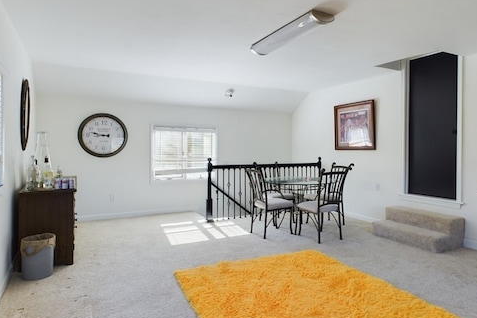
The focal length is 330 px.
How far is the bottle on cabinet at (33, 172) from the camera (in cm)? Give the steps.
Opposite edges: (34, 156), (34, 190)
Real span ≈ 35.8 cm
Span in the image = 190 - 156 = 34 px
Depth = focal length · real span / span in the image = 330 · 35.8 / 34 = 347.5 cm
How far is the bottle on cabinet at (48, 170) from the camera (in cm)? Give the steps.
Opposite edges: (47, 155), (47, 188)
Real span ≈ 35.0 cm
Span in the image = 188 - 155 = 33 px
Depth = focal length · real span / span in the image = 330 · 35.0 / 33 = 350.0 cm
